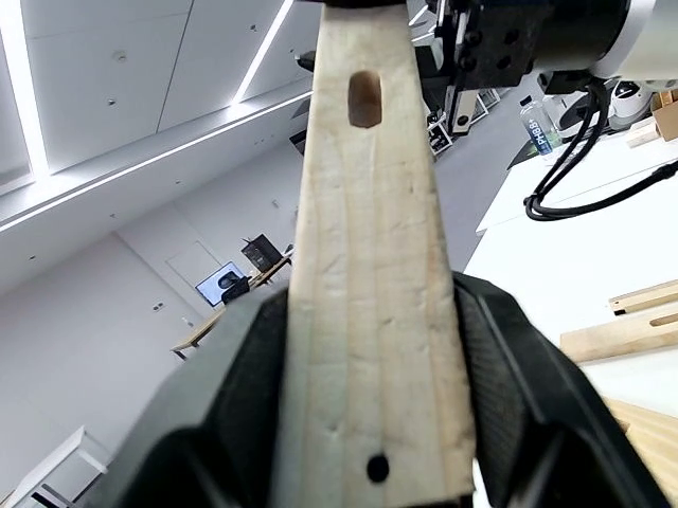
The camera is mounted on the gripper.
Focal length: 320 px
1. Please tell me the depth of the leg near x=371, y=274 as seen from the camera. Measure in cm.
Estimated at 7.6cm.
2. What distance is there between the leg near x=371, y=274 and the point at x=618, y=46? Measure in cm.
approx 22.9cm
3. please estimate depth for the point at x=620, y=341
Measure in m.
Its depth is about 0.342m.
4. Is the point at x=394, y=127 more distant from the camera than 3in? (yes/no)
Yes
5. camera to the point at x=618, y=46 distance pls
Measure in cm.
Depth: 18.4cm.
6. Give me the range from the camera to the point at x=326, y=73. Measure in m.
0.101m from the camera.
